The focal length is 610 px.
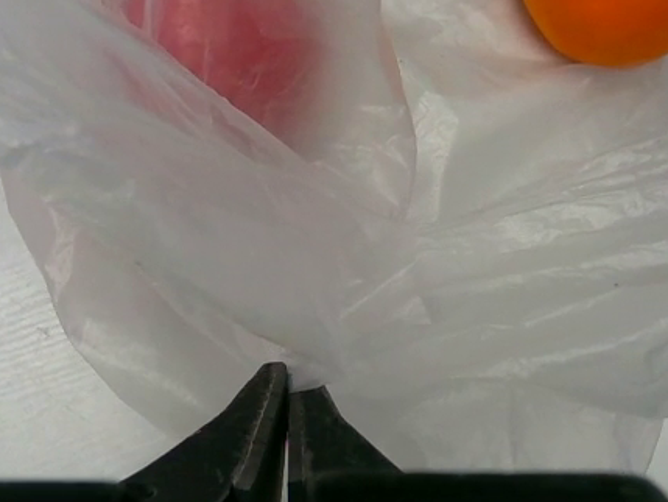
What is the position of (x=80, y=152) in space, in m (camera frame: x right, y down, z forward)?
(-0.089, -0.035, 0.211)

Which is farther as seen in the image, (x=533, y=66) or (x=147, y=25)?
(x=533, y=66)

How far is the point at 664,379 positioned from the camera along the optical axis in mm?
258

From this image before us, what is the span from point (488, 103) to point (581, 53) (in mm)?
47

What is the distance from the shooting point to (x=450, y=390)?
23.7 centimetres

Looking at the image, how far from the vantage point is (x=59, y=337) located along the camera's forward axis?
20.9 cm

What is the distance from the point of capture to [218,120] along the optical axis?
226 mm

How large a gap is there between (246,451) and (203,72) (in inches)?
6.76

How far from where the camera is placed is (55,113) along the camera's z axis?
8.32 inches

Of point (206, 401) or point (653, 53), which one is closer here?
point (206, 401)

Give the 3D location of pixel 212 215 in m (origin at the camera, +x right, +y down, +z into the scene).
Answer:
(-0.044, -0.013, 0.221)

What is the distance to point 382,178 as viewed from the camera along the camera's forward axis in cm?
24.1

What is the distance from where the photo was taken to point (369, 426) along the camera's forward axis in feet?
0.75

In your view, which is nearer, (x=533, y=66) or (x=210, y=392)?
(x=210, y=392)

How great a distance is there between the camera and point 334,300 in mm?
225

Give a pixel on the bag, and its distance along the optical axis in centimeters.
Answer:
(335, 284), 22.7 centimeters

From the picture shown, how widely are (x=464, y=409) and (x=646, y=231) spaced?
4.36 inches

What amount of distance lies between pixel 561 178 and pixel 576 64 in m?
0.05
